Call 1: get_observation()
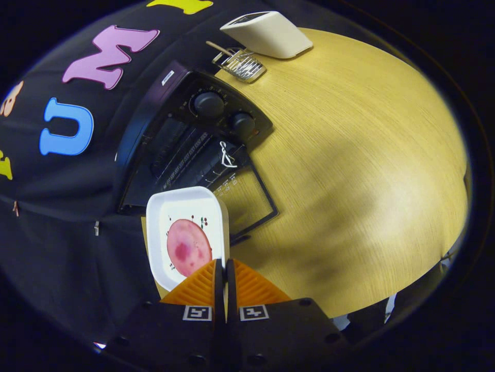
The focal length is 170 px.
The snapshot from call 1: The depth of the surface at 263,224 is 27.9 centimetres.
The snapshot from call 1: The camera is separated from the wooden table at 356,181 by 20.3 centimetres.
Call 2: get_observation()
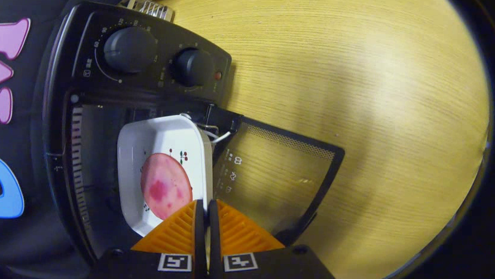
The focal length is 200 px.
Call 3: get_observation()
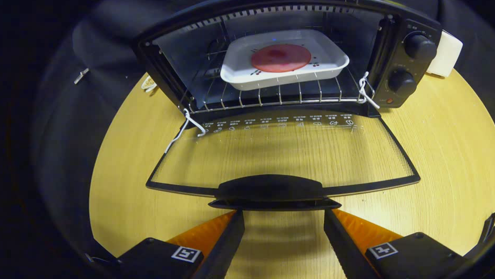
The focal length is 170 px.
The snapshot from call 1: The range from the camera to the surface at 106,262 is 56.7 centimetres.
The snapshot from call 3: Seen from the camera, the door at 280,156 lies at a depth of 21.3 centimetres.
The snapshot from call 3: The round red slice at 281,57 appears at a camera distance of 20.5 centimetres.
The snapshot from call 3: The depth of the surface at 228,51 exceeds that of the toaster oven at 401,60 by 12.6 centimetres.
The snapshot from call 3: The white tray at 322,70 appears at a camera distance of 16.6 centimetres.
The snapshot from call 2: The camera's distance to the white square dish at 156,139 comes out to 19.0 centimetres.
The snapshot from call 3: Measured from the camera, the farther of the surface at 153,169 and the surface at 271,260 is the surface at 153,169.
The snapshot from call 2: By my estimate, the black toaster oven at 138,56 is 10.3 centimetres from the camera.
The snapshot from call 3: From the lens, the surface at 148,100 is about 38.1 centimetres away.
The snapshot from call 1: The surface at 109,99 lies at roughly 43.8 centimetres from the camera.
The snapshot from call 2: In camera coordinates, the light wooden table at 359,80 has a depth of 16.8 centimetres.
